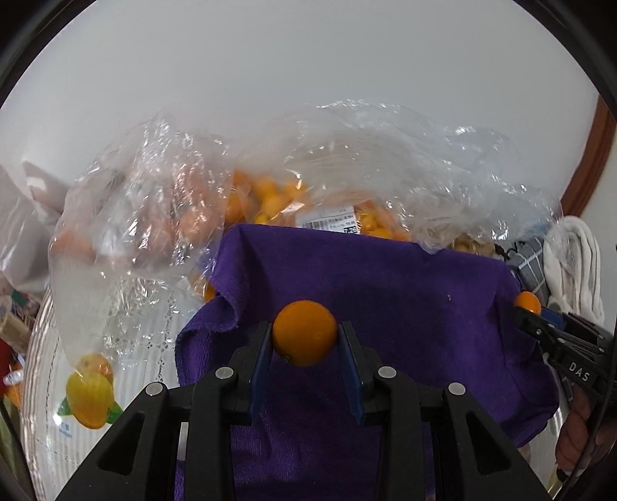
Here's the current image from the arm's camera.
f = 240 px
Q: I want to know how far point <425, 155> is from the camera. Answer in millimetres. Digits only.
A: 220
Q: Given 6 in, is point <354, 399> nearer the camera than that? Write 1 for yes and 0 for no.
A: 1
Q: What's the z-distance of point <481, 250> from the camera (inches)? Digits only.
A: 10.2
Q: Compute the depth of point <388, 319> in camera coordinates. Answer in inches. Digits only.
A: 7.5
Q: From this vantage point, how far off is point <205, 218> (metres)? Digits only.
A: 0.177
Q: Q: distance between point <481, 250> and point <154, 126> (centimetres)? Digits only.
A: 40.3
